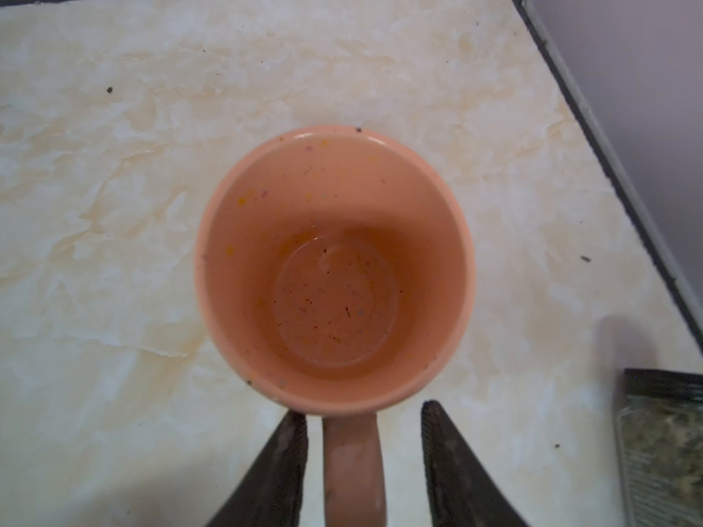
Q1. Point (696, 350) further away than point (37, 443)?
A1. yep

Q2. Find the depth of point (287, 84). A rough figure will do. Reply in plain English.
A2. Point (287, 84) is at a depth of 223 mm.

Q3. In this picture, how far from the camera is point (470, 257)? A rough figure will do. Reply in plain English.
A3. The camera sees point (470, 257) at a depth of 97 mm.

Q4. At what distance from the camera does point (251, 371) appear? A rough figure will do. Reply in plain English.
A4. The picture puts point (251, 371) at a depth of 83 mm.

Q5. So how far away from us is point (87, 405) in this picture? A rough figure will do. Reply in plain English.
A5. Measured from the camera, point (87, 405) is 163 mm away.

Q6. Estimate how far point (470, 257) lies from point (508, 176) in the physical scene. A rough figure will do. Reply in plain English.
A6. Between point (508, 176) and point (470, 257), the distance is 154 mm.

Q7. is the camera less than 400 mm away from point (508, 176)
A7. yep

